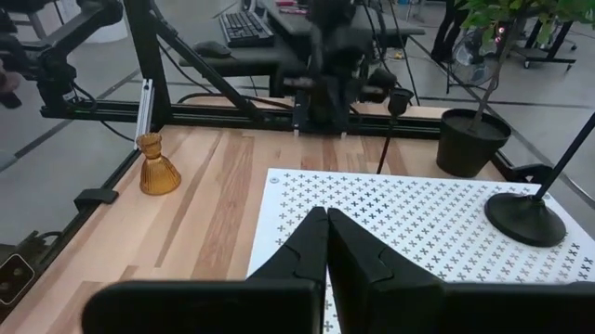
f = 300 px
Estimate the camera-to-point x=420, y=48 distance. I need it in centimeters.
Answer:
Around 412.4 centimetres.
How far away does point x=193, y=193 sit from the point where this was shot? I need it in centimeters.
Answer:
It's 51.4 centimetres away.
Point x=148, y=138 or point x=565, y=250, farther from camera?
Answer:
I'd go with point x=148, y=138.
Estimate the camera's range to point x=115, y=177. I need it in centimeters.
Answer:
Approximately 53.7 centimetres.
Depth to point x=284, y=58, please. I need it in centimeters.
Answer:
The camera is 92.3 centimetres from point x=284, y=58.
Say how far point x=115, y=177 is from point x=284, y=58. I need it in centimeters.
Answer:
It comes to 59.5 centimetres.
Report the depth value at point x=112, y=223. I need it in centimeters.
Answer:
It's roughly 45.1 centimetres from the lens.
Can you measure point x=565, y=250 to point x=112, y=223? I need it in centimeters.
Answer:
It's about 55.2 centimetres.
